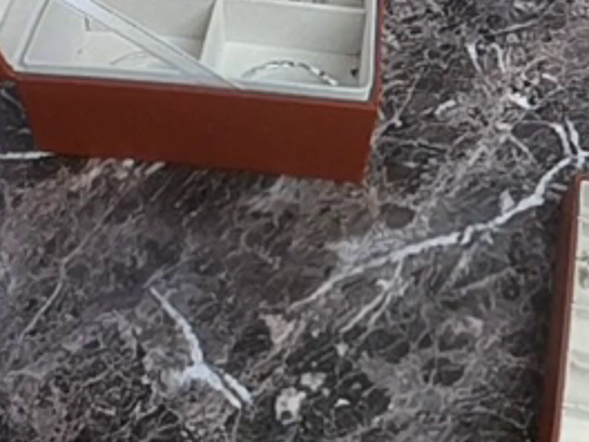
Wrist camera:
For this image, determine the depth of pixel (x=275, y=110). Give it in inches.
About 13.7in from the camera.
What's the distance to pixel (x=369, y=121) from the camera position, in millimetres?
That's 347mm.
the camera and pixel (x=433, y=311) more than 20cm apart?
yes
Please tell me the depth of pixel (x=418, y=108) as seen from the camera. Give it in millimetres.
I'd say 419mm.
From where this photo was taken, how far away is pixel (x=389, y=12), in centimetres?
Estimated at 46.1cm.
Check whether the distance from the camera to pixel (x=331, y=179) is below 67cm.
yes
